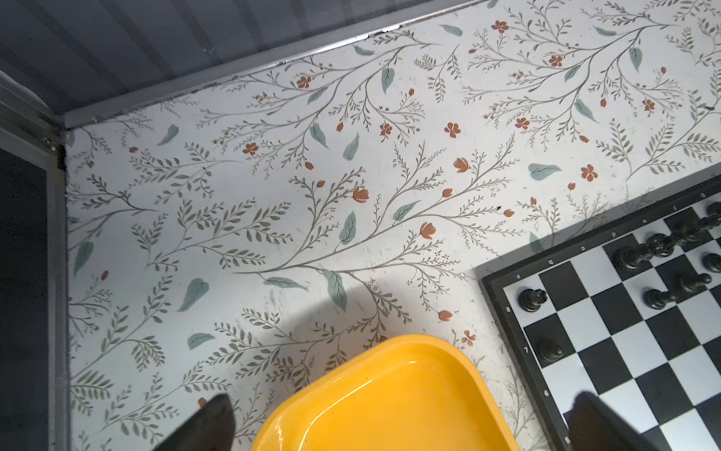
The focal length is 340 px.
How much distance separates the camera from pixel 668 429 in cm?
23.2

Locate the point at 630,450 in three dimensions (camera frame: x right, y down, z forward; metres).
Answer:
(0.057, 0.044, 0.066)

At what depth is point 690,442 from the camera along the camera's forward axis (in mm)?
228

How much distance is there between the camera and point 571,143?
1.072 ft

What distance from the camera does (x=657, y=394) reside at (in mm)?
240

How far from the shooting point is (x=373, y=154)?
0.354m

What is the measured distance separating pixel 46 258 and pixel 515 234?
1.563 feet

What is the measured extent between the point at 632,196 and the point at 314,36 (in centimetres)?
39.9

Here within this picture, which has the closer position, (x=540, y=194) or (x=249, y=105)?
(x=540, y=194)

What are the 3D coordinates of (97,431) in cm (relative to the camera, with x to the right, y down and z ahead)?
(-21.0, 15.6, 31.0)

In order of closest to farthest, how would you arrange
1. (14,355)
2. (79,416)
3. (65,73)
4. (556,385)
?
(556,385), (79,416), (14,355), (65,73)

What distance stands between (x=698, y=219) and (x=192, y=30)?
543 millimetres

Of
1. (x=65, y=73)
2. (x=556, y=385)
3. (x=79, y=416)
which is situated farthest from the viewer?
(x=65, y=73)

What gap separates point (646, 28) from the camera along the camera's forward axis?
356mm

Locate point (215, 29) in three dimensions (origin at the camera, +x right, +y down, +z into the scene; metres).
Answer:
(-0.162, -0.209, 0.406)

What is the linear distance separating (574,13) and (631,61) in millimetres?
86

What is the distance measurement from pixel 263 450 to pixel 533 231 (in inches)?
10.64

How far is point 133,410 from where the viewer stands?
31.1cm

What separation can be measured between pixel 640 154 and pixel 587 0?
200 millimetres

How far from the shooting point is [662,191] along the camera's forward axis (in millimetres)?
300

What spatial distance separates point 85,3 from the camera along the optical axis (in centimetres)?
35.6

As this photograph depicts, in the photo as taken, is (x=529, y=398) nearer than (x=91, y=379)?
Yes

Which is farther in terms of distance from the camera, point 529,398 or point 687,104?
point 687,104
